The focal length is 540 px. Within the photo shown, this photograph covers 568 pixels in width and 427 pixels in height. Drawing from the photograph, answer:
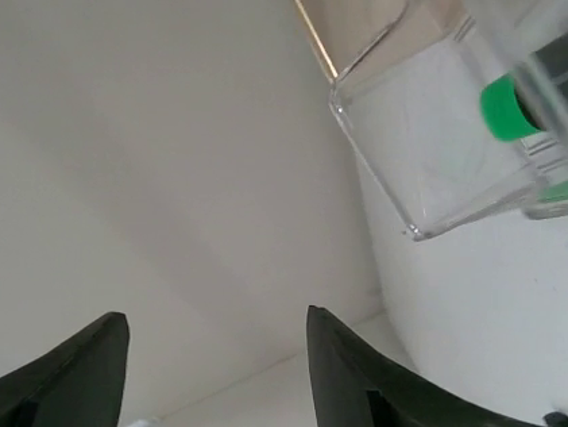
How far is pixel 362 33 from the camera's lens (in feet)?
0.876

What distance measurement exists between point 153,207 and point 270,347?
513 mm

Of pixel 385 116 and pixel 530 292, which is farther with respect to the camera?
pixel 530 292

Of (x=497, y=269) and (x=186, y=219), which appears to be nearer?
(x=497, y=269)

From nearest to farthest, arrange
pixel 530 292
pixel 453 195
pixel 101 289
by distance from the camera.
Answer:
pixel 453 195, pixel 530 292, pixel 101 289

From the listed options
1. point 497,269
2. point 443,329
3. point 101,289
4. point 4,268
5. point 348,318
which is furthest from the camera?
point 348,318

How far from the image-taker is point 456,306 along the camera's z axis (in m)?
0.517

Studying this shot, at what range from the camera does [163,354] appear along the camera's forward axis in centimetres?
87.4

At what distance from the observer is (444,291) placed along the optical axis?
53.8cm

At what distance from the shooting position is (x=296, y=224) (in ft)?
2.481

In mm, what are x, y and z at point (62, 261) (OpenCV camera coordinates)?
(-262, 57, 609)

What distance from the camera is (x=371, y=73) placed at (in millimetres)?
262

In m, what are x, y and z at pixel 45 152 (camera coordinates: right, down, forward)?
(-0.227, -0.059, 0.493)

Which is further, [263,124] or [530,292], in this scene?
[263,124]

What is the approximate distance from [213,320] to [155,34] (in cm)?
51.8

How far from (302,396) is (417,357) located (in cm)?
26.2

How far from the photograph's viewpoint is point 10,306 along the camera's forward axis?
24.63 inches

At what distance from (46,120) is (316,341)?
422 mm

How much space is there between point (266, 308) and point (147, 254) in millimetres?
296

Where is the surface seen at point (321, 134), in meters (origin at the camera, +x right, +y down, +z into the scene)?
(0.043, -0.092, 0.640)

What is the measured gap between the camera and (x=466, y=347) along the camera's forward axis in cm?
55.8

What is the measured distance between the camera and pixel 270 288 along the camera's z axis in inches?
33.68

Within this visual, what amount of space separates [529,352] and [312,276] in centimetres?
51.3
